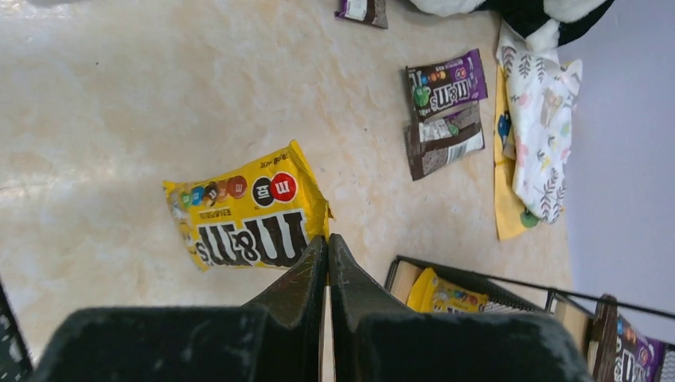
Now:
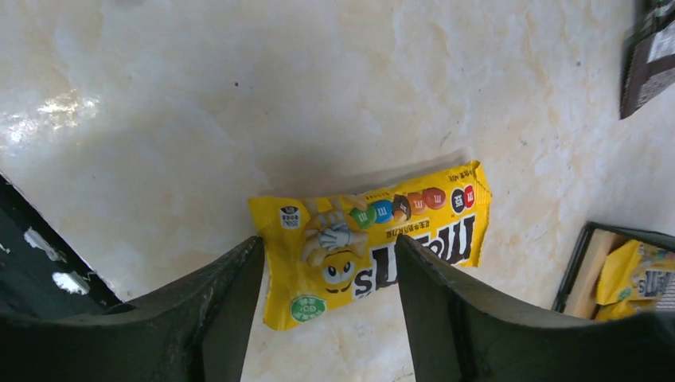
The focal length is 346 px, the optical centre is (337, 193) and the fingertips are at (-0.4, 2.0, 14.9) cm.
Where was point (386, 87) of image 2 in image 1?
[205, 97]
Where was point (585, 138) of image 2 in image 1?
[381, 184]
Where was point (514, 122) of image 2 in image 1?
[313, 152]
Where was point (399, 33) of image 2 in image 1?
[218, 71]
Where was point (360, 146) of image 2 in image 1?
[181, 126]
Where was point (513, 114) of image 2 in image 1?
[311, 145]
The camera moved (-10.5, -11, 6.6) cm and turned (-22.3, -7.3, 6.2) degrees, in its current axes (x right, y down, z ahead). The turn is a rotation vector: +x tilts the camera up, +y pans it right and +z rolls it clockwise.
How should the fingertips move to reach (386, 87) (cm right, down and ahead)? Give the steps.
In image 1: (205, 97)
Lens distortion: small
Corrected for the turn = (205, 97) rotated by (22.3, 7.3, -6.2) degrees = (214, -49)
Disparity in x = 214 − 386 = -172 px
Pixels from centre = 214 − 337 = -123 px
Depth = (focal length × move right − pixels from centre × move ahead) / disparity = (346 × (-10.5) − (-123) × 6.6) / (-172) = (-3633 − (-811.8)) / (-172) = -2821.2 / (-172) = 16.4 cm
Right of the camera = (x − centre x) × depth / focal length = (386 − 337) × 16.4 / 346 = 2.3 cm
Down from the camera = (y − centre y) × depth / focal length = (87 − 193) × 16.4 / 346 = -5.0 cm
From the fingertips = (right, down, depth) − fingertips = (2.3, -5.0, 16.4) − (-0.4, 2.0, 14.9) = (2.7, -7.0, 1.5) cm
Between the fingers? no
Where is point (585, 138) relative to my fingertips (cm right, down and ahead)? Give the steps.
In image 1: (381, 184)
Lens distortion: small
Corrected for the turn = (381, 184) rotated by (22.3, 7.3, -6.2) degrees = (425, 30)
Disparity in x = 425 − 585 = -160 px
Pixels from centre = 425 − 337 = 88 px
Depth = (focal length × move right − pixels from centre × move ahead) / disparity = (346 × (-10.5) − 88 × 6.6) / (-160) = (-3633 − 580.8) / (-160) = -4213.8 / (-160) = 26.3 cm
Right of the camera ≈ 19.1 cm
Down from the camera ≈ -4.3 cm
From the fingertips = (right, down, depth) − fingertips = (19.1, -4.3, 26.3) − (-0.4, 2.0, 14.9) = (19.5, -6.3, 11.4) cm
Between the fingers? no
